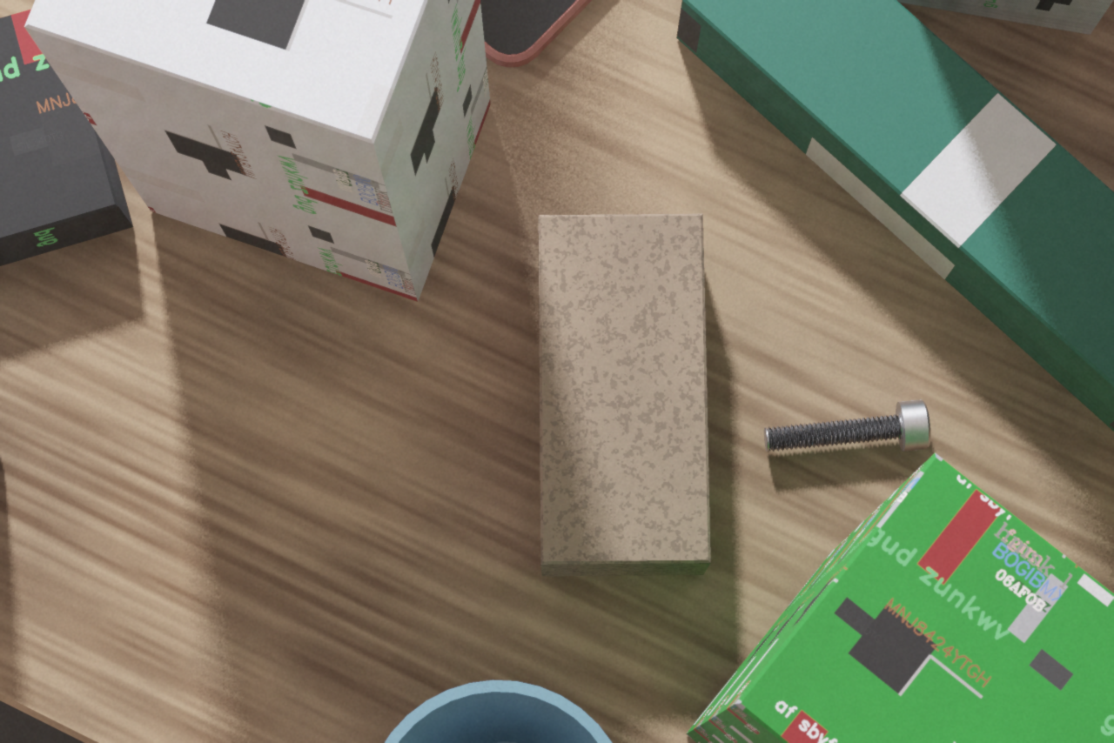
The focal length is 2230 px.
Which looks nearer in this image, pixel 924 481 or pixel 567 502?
pixel 924 481

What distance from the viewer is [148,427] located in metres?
0.69

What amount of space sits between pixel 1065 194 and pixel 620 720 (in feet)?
0.68

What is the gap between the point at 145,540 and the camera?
0.68 metres

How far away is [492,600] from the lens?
677 mm

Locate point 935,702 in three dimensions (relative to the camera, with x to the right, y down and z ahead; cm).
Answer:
(8.1, 7.1, 47.8)

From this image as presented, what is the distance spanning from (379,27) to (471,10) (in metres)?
0.08

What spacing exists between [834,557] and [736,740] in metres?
0.07

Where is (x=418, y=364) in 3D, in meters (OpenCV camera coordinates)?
(-0.043, -0.002, 0.691)

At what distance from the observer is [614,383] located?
65.4 cm

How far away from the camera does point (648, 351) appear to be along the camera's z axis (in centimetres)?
65.6

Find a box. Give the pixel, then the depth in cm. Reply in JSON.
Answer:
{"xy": [285, 117], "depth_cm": 53.4}

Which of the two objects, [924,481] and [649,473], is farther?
[649,473]

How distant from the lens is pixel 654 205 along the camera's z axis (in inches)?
27.58

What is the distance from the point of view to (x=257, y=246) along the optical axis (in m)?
0.70

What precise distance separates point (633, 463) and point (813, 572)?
72 mm

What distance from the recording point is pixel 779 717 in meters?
0.48

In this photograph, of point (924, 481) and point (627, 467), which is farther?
point (627, 467)
